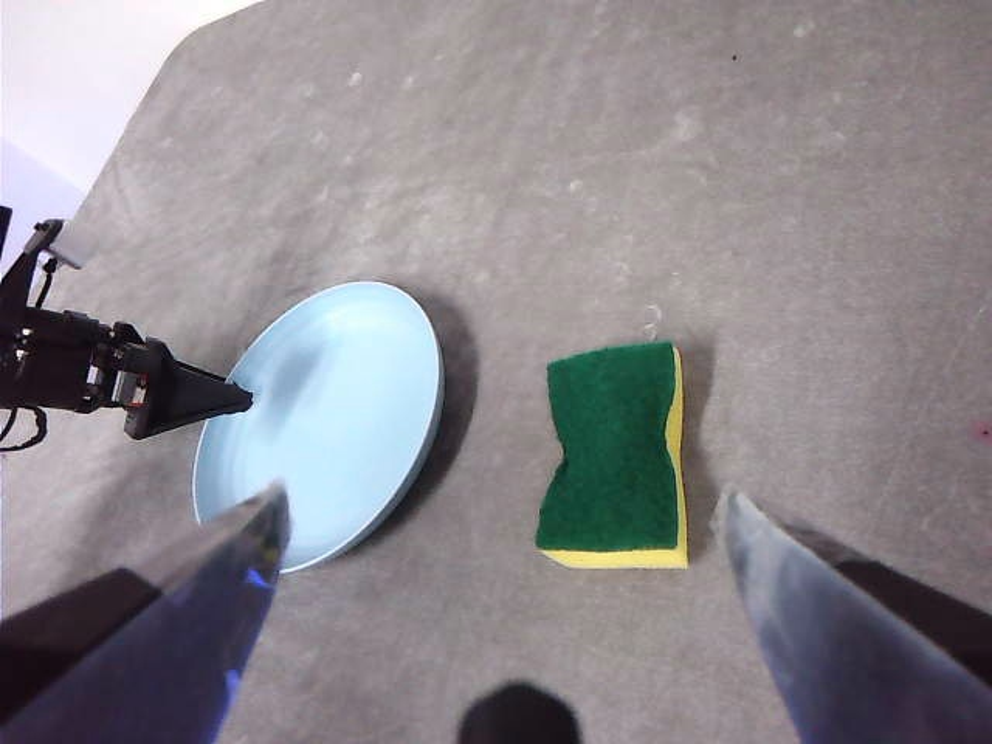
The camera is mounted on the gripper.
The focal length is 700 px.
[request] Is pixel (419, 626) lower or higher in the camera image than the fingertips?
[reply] Lower.
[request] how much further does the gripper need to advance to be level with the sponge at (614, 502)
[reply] 15.1 cm.
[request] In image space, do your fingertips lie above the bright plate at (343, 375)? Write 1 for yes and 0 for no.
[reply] 0.
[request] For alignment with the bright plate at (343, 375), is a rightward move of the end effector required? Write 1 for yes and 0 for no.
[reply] 0
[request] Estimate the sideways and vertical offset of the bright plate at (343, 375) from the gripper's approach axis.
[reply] 11.3 cm left and 10.5 cm down.
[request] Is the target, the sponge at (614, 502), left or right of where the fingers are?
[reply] Right.
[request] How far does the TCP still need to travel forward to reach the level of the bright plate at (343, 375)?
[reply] 33.2 cm.
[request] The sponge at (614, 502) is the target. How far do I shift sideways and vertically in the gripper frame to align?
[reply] 4.7 cm right and 9.4 cm down.
